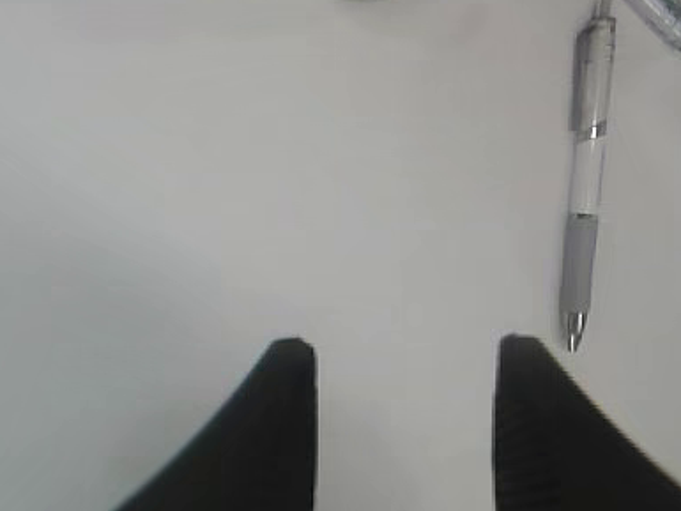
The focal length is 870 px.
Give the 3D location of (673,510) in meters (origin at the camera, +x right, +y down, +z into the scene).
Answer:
(0.030, 0.022, 0.079)

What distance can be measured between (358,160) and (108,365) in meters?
0.12

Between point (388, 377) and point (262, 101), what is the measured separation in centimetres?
11.6

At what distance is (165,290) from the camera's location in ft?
1.03

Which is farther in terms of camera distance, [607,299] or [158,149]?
[607,299]

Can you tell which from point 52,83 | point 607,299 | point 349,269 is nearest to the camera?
point 52,83

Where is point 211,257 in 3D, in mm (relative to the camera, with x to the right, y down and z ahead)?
(-46, 0, 319)

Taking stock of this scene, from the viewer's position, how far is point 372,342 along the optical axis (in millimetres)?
337

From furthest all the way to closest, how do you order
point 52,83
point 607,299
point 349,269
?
point 607,299 → point 349,269 → point 52,83

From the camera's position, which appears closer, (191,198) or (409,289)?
(191,198)

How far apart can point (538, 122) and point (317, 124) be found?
95 mm

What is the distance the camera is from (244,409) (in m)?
0.10

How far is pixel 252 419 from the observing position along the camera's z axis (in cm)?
9.7

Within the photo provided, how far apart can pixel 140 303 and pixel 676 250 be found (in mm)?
226

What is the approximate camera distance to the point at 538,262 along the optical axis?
35.6cm

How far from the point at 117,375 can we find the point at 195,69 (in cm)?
11.1

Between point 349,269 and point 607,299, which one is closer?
point 349,269

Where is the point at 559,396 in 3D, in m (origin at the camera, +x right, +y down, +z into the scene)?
(0.025, 0.016, 0.100)

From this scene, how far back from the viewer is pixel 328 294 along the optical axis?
332 mm

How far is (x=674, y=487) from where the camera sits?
3.27 inches

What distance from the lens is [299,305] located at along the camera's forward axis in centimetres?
32.9

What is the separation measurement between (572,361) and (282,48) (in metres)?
0.17

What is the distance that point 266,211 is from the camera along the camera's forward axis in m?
0.32
